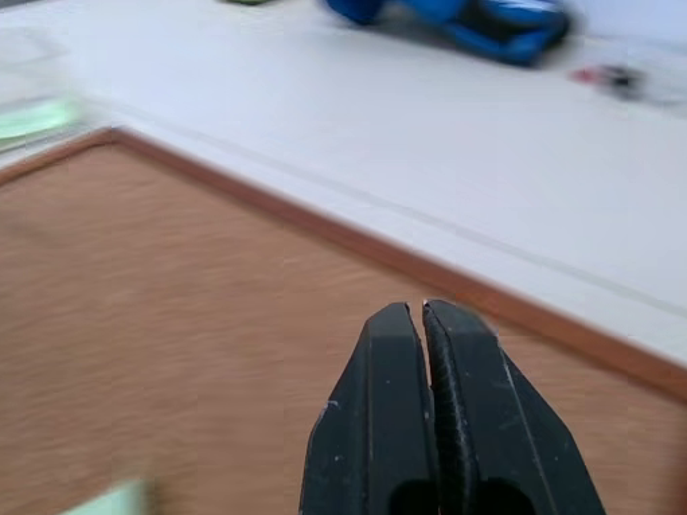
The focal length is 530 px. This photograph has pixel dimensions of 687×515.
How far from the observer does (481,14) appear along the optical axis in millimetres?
484

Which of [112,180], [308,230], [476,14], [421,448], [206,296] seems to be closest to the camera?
[421,448]

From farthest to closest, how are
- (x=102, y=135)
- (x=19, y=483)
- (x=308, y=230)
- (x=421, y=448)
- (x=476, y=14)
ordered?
(x=476, y=14) → (x=102, y=135) → (x=308, y=230) → (x=19, y=483) → (x=421, y=448)

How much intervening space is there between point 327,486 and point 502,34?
50.0 cm

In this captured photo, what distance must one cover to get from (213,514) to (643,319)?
0.193m

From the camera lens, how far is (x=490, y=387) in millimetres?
68

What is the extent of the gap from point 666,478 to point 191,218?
242 mm

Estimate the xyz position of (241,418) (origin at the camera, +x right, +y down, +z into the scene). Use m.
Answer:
(-0.036, 0.057, 0.185)

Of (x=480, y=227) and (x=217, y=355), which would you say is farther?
(x=480, y=227)

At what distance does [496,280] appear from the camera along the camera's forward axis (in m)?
0.253

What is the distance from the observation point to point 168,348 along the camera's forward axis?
0.697 feet

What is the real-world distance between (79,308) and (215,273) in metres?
0.060

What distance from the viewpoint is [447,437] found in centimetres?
6.7

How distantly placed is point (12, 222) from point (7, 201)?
28 millimetres

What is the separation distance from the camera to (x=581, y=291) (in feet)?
0.806

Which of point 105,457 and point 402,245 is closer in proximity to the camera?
point 105,457

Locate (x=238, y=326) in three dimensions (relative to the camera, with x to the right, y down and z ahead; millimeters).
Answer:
(-43, 29, 222)

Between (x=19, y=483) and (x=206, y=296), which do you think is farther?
(x=206, y=296)

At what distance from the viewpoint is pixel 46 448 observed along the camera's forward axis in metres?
0.178

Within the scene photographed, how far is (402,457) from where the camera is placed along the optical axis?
5.8cm

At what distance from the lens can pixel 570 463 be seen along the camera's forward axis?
0.198 ft

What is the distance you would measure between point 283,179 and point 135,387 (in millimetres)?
180

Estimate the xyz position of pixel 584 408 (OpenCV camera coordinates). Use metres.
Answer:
(0.087, 0.055, 0.186)
